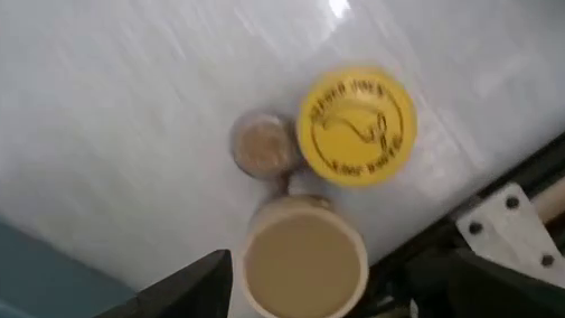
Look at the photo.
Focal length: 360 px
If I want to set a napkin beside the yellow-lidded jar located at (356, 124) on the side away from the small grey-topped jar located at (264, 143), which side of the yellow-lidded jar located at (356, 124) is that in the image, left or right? right
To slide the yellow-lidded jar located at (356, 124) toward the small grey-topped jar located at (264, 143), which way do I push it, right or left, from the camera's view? left
